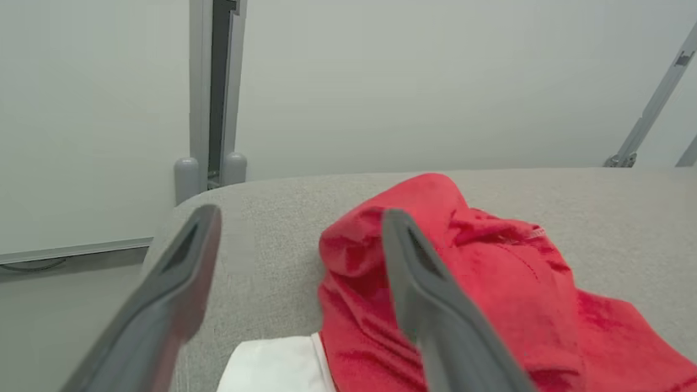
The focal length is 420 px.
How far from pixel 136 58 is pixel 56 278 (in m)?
0.430

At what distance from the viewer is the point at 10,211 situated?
56.2 cm

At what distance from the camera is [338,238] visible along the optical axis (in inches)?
10.02

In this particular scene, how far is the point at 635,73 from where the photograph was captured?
39.57 inches

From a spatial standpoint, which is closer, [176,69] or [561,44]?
[176,69]

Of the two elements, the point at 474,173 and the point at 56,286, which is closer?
the point at 474,173

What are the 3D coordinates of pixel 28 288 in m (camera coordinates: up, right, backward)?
(-0.159, -0.547, -0.641)

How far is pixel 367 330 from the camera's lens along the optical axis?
240 mm

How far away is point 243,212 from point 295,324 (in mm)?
143

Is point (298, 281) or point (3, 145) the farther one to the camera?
point (3, 145)

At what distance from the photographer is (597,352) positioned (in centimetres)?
23.4

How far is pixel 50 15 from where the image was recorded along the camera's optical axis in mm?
456

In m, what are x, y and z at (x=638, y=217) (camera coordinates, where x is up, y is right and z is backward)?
(-0.025, 0.329, -0.495)

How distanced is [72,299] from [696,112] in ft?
4.590

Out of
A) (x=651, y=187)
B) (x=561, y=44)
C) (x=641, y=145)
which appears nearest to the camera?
(x=651, y=187)

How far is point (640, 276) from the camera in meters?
0.388

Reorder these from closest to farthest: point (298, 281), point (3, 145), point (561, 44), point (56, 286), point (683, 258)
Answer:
point (298, 281) < point (683, 258) < point (3, 145) < point (56, 286) < point (561, 44)

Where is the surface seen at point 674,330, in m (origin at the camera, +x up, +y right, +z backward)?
(-0.104, 0.252, -0.335)

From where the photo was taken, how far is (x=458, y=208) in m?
0.261

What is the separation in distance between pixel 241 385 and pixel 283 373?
0.082ft

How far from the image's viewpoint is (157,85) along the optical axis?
1.838ft

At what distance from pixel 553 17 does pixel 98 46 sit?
0.778 metres

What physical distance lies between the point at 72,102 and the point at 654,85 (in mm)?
1255
